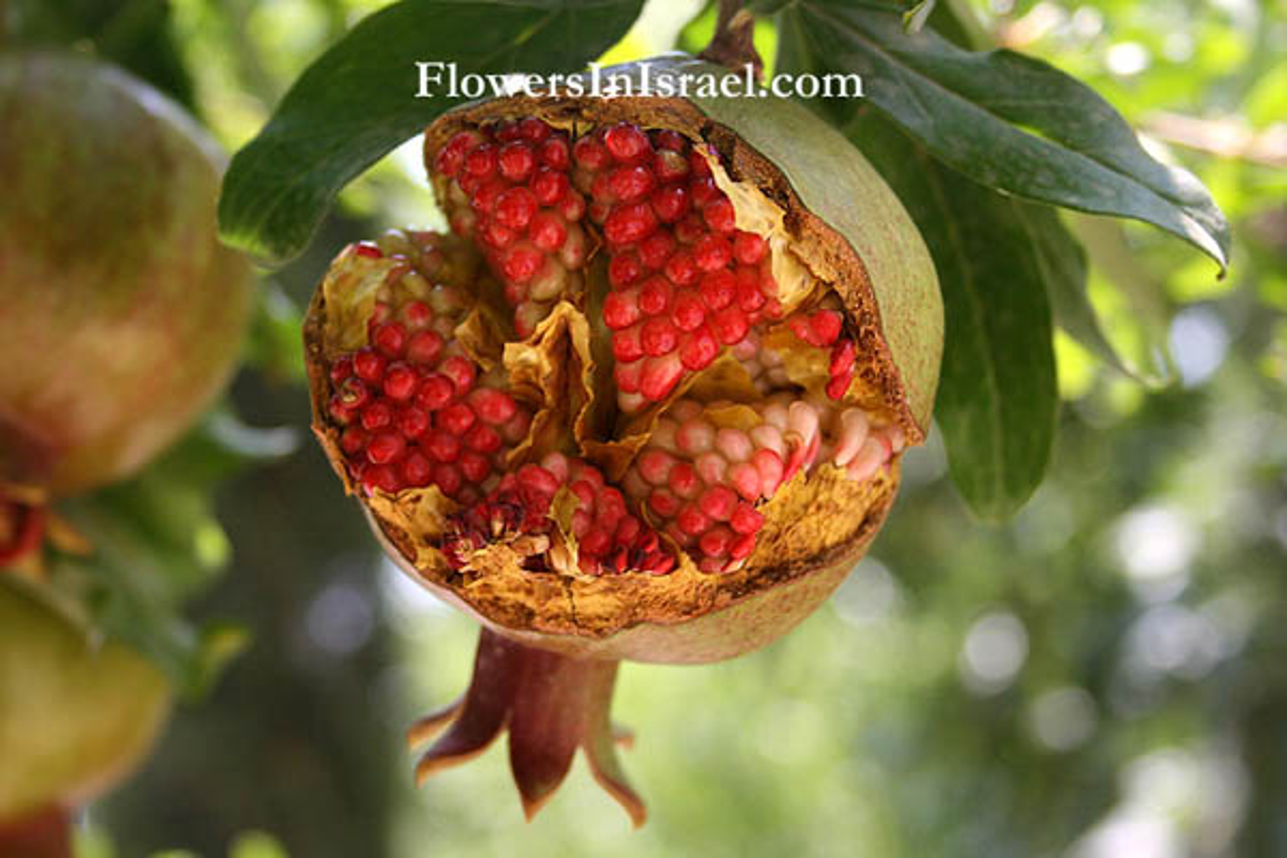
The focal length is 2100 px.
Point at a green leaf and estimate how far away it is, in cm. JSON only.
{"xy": [983, 322], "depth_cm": 33.5}
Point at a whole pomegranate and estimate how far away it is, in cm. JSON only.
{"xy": [627, 393], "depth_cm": 29.9}
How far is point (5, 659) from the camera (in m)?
0.42
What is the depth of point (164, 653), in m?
0.44
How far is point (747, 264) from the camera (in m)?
0.29
